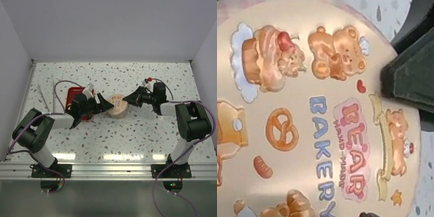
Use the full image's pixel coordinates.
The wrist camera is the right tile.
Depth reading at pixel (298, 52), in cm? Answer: 16.3 centimetres.
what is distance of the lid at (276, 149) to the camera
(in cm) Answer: 15.0 centimetres.
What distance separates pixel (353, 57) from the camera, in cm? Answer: 18.2 centimetres.
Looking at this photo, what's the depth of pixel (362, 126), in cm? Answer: 18.0 centimetres.
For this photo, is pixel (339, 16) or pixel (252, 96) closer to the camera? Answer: Pixel (252, 96).
